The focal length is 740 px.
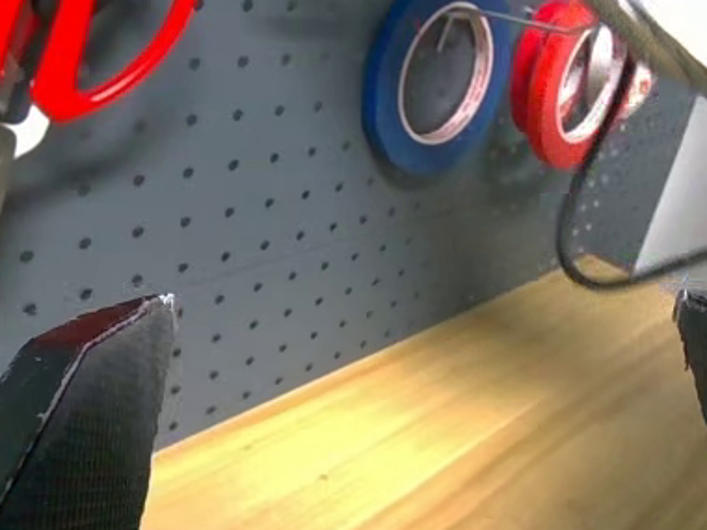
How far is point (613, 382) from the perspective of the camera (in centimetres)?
51.8

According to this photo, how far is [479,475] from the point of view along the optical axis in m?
0.42

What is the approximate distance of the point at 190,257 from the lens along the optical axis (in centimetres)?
36.1

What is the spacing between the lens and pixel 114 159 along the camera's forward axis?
0.30 meters

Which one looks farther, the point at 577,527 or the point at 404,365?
the point at 404,365

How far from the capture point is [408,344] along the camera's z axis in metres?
0.52

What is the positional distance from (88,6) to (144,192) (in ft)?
0.38

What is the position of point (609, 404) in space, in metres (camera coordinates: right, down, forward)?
(0.172, 0.095, 0.494)

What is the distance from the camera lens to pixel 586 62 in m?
0.46

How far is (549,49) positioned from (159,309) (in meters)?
0.38

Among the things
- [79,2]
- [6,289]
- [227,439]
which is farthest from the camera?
[227,439]

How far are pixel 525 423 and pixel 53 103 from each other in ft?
1.14

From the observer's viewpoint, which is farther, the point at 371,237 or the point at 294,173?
the point at 371,237

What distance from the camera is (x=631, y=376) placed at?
526mm

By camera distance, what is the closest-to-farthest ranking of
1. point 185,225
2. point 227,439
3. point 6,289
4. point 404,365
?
point 6,289
point 185,225
point 227,439
point 404,365

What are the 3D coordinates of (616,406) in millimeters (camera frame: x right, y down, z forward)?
(178, 96, 495)

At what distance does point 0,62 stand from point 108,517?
178mm

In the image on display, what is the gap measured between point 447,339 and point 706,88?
1.017 ft

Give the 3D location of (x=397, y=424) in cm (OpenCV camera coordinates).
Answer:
(2.6, 9.7, 44.3)

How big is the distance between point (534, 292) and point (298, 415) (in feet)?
0.86

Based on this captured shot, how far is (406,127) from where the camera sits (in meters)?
0.40

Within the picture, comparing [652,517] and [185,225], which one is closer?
[185,225]

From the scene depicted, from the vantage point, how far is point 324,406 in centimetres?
44.7
